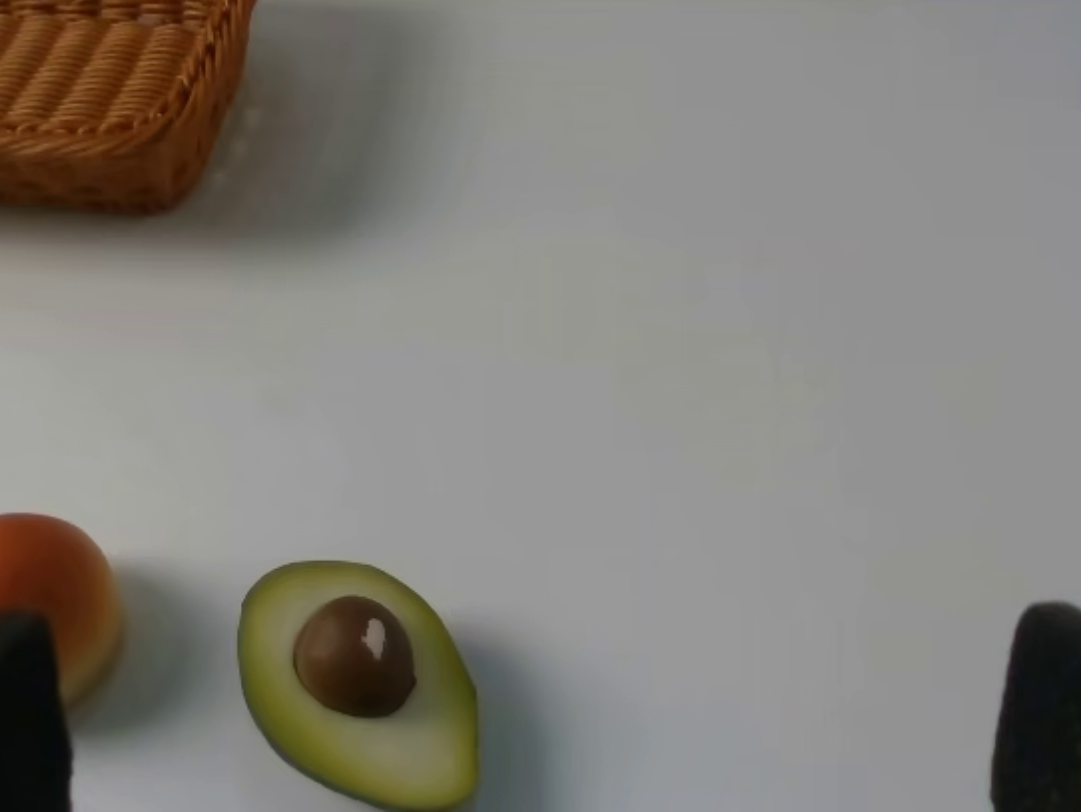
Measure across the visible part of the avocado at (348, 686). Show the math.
True span ≈ 6.8 cm
Opposite edges: (245, 690), (472, 683)
Span in pixels = sqrt((472 - 245)^2 + (690 - 683)^2) = 227 px
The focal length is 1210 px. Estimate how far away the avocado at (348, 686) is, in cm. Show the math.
Depth = focal length * true span / span in pixels = 1210 * 6.8 / 227 = 36.2 cm
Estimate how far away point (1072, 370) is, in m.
0.482
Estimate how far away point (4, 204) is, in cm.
56.2
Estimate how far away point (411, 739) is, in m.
0.354
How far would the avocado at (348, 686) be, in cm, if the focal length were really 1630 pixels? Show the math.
Depth = focal length * true span / span in pixels = 1630 * 6.8 / 227 = 48.8 cm
